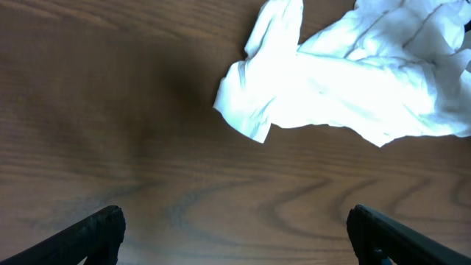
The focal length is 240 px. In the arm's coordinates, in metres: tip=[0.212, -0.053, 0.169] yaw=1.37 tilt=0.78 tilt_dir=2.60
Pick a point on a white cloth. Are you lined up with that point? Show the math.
White cloth: at (373, 78)
Spot straight below the gripper: (183, 206)
Offset right in the picture ≈ 0.277 m
Offset up in the picture ≈ 0.193 m
Picture right, in the arm's axes = (cos(yaw), sin(yaw)) = (cos(1.37), sin(1.37)) = (0.199, 0.980)
Picture up, in the arm's axes = (-sin(yaw), cos(yaw)) = (-0.980, 0.199)
Move = offset right · picture right + offset up · picture up = 0.277 · (0.199, 0.980) + 0.193 · (-0.980, 0.199) = (-0.134, 0.310) m
Goal = tip + move = (0.212, -0.053) + (-0.134, 0.310) = (0.078, 0.257) m
Length of the move = √((-0.134)² + 0.310²) = 0.338 m
Lined up (within 0.02 m)? 0.338 ≥ 0.02, so no
